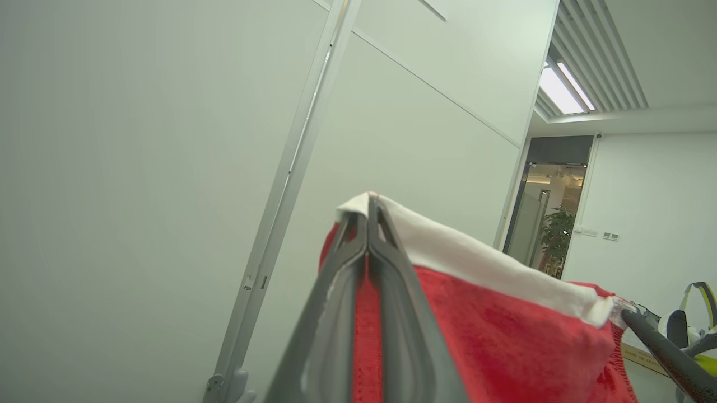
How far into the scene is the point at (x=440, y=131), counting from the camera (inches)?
36.3
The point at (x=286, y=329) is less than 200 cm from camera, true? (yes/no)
yes
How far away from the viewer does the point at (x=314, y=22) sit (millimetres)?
682
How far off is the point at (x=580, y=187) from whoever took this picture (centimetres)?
295.2
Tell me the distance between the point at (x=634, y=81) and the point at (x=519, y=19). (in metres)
1.810
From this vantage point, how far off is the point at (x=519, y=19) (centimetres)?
105.9
